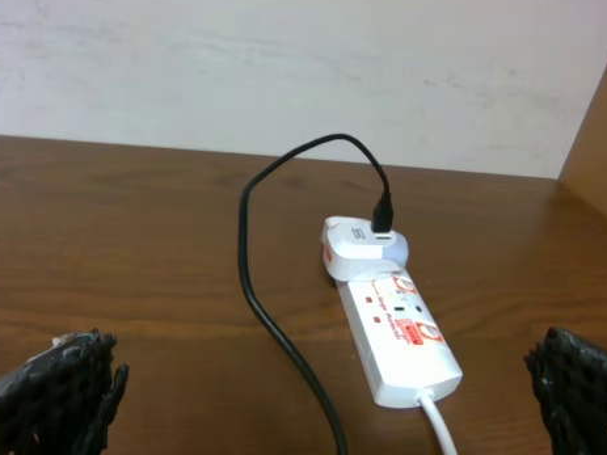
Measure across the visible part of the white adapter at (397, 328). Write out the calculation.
True size ~ 16.7 cm
Endpoints: (358, 219), (430, 419)
Size in pixels = sqrt((430 - 358)**2 + (419 - 219)**2) = 213 px
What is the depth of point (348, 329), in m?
0.338
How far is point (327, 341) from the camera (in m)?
0.324
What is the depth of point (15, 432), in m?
0.067
